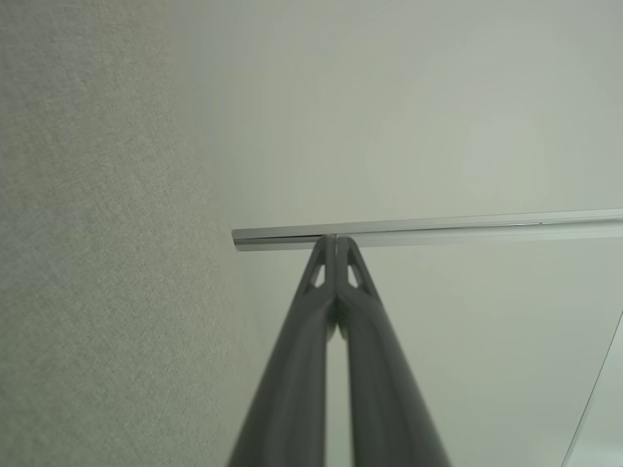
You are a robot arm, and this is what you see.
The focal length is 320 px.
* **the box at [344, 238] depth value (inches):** No box in this image
* **the metal rail at [480, 226] camera distance (inches):** 28
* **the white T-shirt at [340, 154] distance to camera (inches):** Not visible
